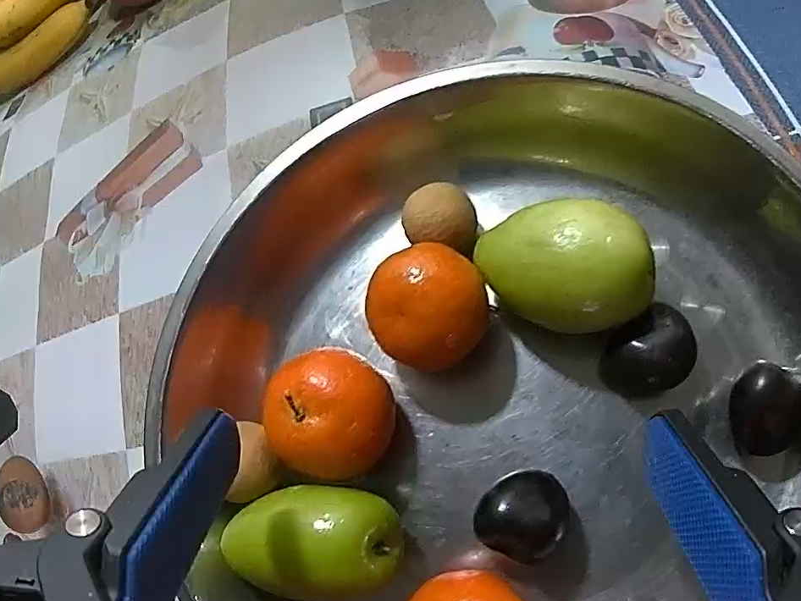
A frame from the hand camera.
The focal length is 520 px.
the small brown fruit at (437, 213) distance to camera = 16.6 centimeters
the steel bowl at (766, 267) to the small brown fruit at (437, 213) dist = 11.3 centimeters
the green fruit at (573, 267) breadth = 5.1 centimeters
